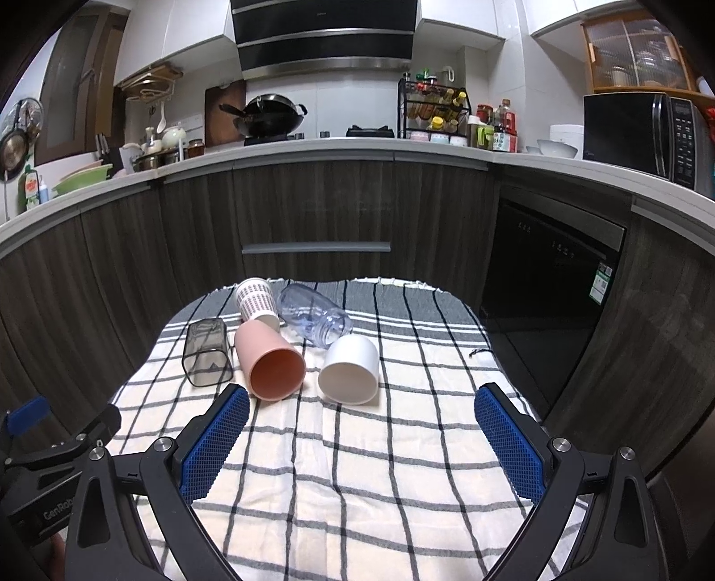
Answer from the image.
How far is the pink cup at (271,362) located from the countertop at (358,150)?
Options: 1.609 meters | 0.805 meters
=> 0.805 meters
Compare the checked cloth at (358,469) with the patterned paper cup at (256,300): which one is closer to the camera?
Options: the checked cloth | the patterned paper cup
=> the checked cloth
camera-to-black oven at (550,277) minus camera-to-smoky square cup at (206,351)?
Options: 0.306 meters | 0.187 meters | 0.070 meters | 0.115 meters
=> 0.306 meters
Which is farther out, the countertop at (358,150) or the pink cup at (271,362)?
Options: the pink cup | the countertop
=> the countertop
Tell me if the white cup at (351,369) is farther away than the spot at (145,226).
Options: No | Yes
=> No
